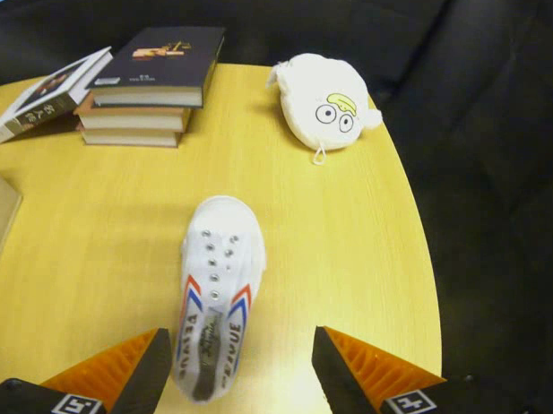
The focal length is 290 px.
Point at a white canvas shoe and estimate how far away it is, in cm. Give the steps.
Position in the image: (217, 293)
Edges: (183, 297), (252, 302)
Apparent size = sqrt((252 - 183)^2 + (302 - 297)^2) = 69 px
Actual size ≈ 6.6 cm
Distance from the camera = focal length * actual size / apparent size = 290 * 6.6 / 69 = 27.7 cm
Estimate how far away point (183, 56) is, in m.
0.382
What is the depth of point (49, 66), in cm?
59.6
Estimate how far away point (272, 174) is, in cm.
41.5
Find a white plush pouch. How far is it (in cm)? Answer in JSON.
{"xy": [328, 110], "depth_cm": 38.3}
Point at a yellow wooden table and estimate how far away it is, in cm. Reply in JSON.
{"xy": [111, 246], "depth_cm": 34.2}
